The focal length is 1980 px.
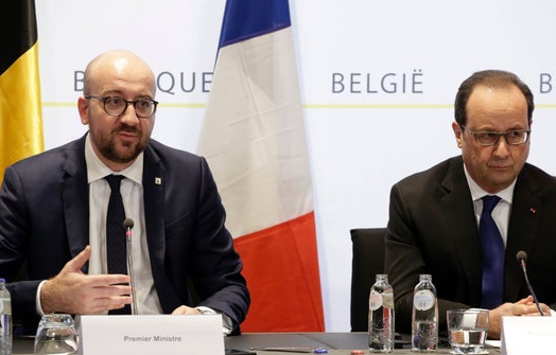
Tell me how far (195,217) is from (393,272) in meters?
0.78

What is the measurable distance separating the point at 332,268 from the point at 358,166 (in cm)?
49

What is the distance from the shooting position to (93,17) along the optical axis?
9.03 m

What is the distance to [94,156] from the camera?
22.2 feet

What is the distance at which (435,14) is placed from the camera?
9.24 metres

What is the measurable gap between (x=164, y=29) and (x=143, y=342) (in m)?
4.68

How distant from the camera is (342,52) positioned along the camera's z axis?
9.17m

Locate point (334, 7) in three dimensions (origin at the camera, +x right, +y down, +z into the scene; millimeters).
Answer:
(265, -792, 9215)

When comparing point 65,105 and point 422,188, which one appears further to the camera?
point 65,105

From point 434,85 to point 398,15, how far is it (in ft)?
1.21

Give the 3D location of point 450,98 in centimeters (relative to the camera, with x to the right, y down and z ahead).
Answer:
(81, -37, 923)

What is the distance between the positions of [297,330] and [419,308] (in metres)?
3.33

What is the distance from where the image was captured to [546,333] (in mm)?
4879

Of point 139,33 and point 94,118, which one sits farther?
point 139,33

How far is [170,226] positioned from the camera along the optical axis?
6741 millimetres

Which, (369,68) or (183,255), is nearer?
(183,255)

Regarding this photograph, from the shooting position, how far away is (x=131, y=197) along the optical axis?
22.2 ft

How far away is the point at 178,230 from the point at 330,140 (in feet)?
8.43

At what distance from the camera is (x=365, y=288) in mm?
7113

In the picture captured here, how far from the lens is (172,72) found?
9.12 metres

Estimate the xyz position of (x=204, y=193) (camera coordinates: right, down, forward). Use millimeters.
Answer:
(-261, 56, 6998)
